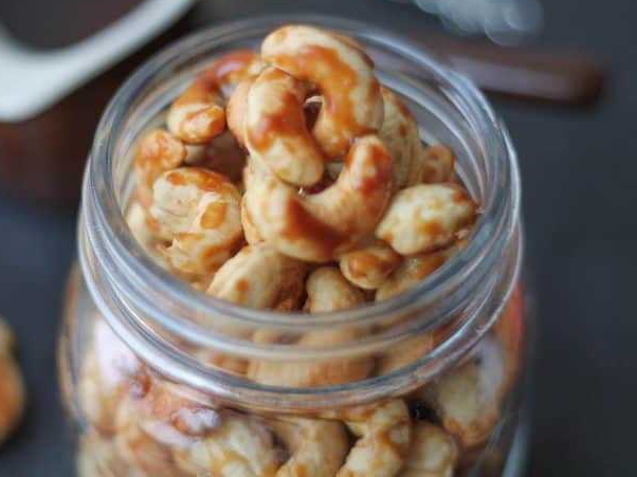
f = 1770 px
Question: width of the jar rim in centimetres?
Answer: 7.1 cm

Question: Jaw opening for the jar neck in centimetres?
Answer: 7.3 cm

